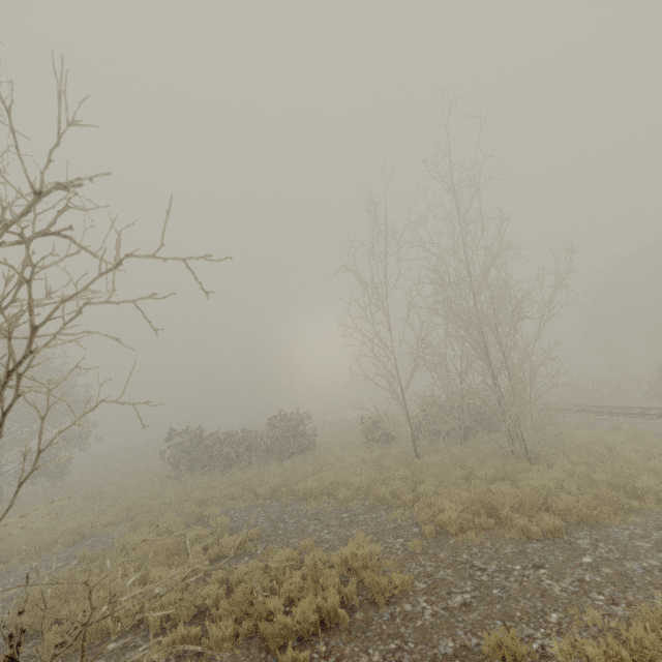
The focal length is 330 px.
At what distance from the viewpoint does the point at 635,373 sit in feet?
108

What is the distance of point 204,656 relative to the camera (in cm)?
594

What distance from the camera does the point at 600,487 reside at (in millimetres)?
8891

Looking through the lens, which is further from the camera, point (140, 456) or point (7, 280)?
point (140, 456)

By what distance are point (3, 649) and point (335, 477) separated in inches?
438

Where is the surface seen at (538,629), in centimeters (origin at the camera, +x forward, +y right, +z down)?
(541, 339, 488)

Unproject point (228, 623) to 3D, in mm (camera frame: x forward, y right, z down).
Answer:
(6445, -2004, 5690)

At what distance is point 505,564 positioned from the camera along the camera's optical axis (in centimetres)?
734

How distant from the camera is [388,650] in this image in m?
5.48

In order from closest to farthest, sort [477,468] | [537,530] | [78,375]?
1. [537,530]
2. [477,468]
3. [78,375]

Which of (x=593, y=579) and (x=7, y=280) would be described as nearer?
(x=7, y=280)

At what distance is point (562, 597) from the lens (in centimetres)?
605

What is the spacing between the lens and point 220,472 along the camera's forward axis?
2136 cm

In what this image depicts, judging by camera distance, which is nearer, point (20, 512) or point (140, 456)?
point (20, 512)

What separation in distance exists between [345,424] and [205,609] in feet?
79.8

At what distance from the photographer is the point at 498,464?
43.2ft

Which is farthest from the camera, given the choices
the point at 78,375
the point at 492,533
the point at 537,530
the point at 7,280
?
the point at 78,375

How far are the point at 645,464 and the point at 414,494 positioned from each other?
25.3ft

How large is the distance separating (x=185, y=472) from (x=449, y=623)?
2081 cm
